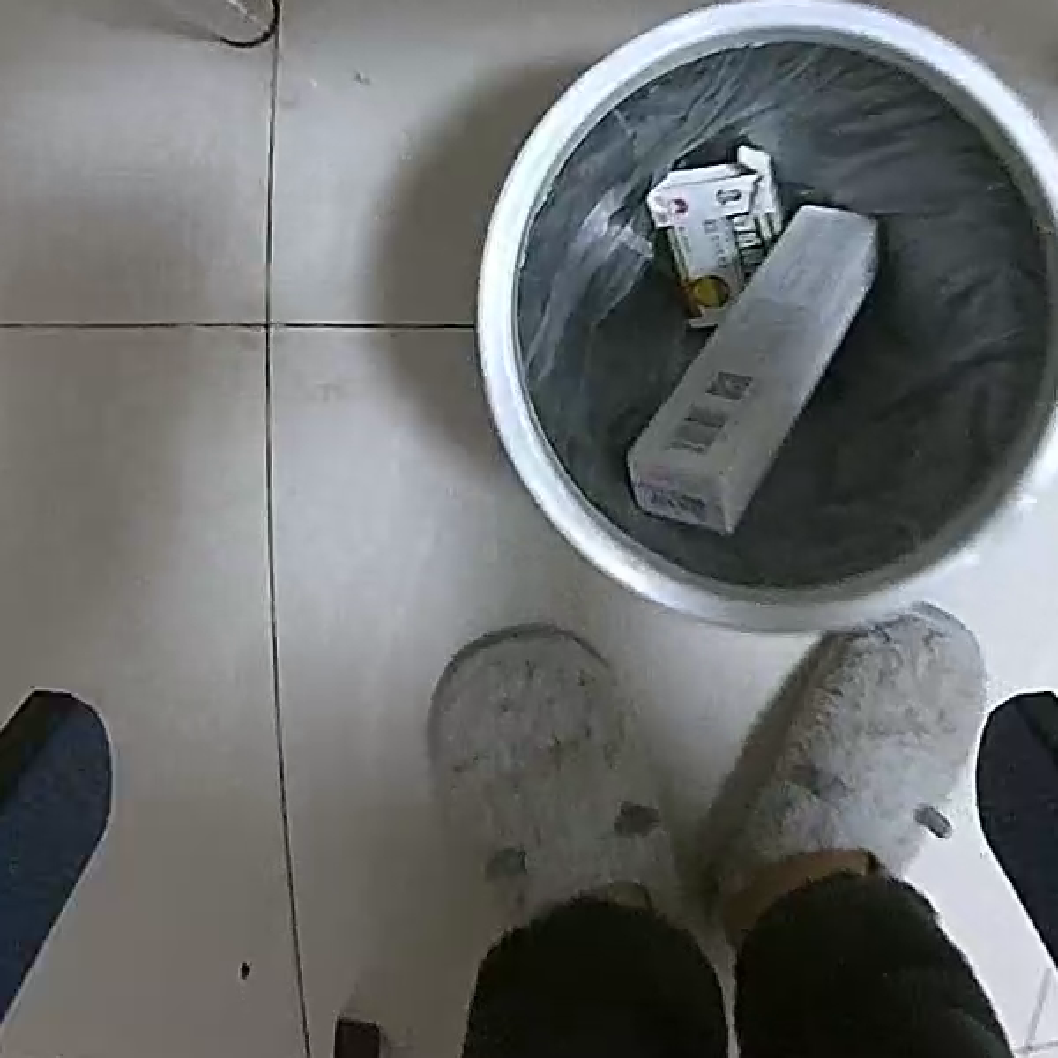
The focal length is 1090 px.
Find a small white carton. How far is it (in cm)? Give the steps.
Location: (716, 233)
Endpoints: (670, 253), (780, 221)
Size in the image = sqrt((780 - 670)**2 + (253 - 221)**2) = 115 px
True size ~ 5.9 cm
Distance = focal length * true size / size in the image = 1090 * 5.9 / 115 = 55.9 cm
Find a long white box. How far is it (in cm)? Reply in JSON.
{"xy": [760, 365], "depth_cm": 47.7}
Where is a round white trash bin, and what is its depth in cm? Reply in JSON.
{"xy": [531, 409], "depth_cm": 42.6}
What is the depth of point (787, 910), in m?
0.53
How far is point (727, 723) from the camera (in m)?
0.68
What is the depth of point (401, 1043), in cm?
69.0
